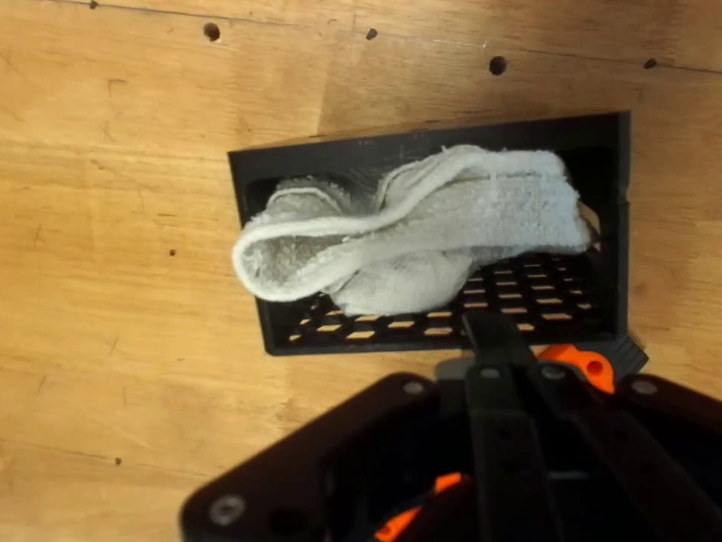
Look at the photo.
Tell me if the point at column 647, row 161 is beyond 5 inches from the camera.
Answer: yes
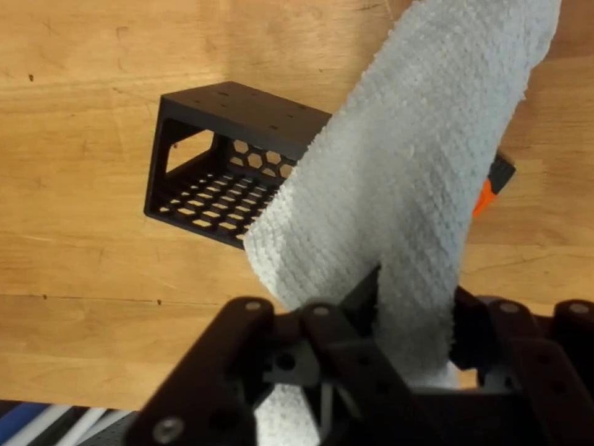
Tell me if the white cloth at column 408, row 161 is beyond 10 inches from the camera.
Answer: no
